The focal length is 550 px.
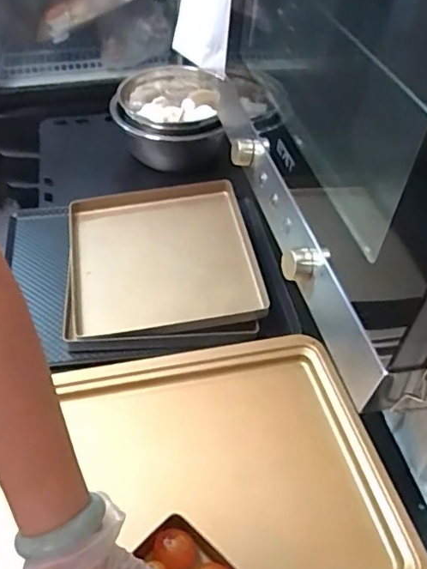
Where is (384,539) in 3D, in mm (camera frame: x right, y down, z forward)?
(184, 278, 633)

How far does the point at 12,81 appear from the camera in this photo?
4.774 feet

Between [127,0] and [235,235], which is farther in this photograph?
[127,0]

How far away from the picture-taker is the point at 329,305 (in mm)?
835

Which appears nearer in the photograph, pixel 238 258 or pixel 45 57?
pixel 238 258

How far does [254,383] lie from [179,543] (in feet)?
1.085

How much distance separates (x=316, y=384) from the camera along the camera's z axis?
761 millimetres

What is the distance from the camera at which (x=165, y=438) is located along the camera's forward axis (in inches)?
28.02

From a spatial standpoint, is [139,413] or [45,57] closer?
[139,413]

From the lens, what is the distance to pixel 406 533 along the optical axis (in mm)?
633

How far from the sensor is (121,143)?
130.0 cm

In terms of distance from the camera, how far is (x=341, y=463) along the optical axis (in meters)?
0.698

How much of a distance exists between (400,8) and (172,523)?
1.380m

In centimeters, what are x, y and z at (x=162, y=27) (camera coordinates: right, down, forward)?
(-14.0, -68.2, 141.8)

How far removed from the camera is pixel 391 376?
20.89 inches

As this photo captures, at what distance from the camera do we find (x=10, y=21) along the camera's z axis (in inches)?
61.25

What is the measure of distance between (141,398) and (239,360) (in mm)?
147

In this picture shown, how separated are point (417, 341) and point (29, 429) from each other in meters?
0.338

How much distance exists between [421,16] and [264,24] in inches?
15.15

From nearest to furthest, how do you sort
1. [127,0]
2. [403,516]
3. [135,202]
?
1. [403,516]
2. [135,202]
3. [127,0]

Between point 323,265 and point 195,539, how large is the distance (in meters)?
0.326

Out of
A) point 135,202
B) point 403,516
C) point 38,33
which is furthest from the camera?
point 38,33

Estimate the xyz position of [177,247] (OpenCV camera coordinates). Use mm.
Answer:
(-63, -62, 892)
